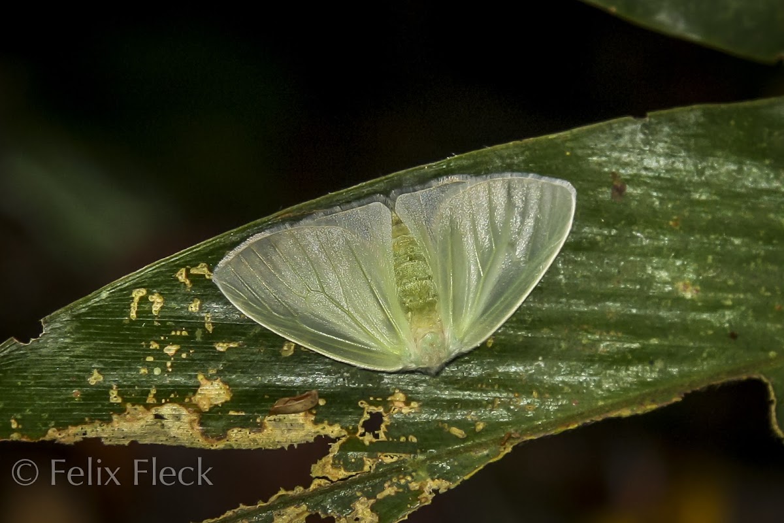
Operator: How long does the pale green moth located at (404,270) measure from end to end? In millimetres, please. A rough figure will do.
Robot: Approx. 30 mm
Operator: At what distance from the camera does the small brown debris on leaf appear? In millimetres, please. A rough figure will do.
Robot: Approx. 69 mm
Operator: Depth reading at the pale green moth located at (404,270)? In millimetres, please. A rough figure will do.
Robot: Approx. 71 mm
